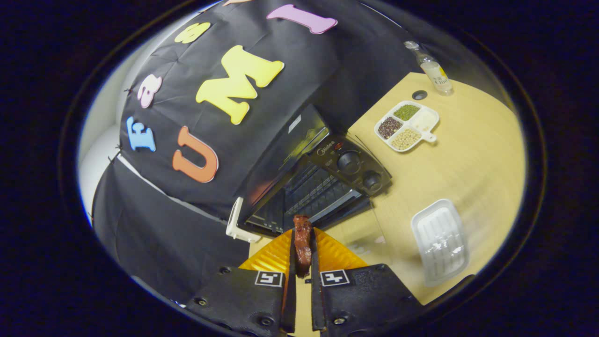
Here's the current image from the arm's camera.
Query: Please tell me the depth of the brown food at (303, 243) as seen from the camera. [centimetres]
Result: approx. 10.3 centimetres
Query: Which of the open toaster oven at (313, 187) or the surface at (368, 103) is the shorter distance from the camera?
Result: the open toaster oven at (313, 187)
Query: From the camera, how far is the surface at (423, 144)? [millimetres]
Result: approx. 247 millimetres
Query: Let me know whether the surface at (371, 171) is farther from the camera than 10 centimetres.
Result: yes
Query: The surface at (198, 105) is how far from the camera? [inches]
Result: approx. 18.7 inches
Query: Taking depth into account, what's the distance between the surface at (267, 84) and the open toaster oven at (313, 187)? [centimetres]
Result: approx. 45.3 centimetres
